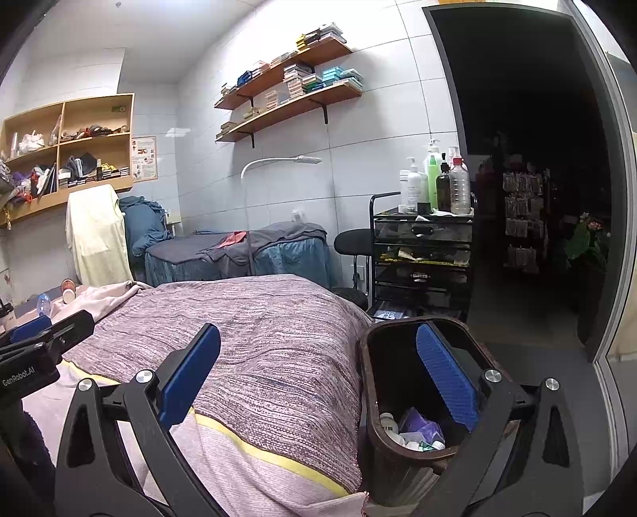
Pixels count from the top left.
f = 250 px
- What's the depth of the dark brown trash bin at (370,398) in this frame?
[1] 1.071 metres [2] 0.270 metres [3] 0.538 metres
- [2]
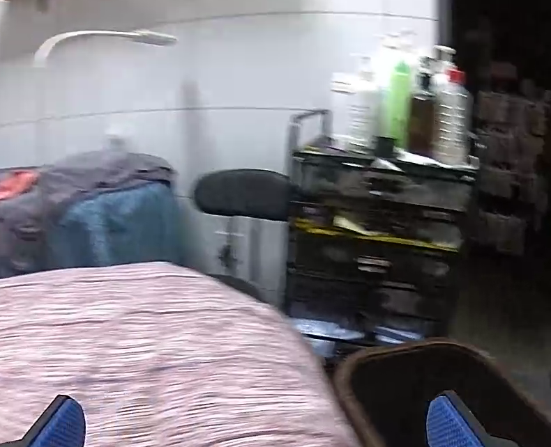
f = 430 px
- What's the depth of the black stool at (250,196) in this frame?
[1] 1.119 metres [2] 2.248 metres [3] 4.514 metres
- [1]
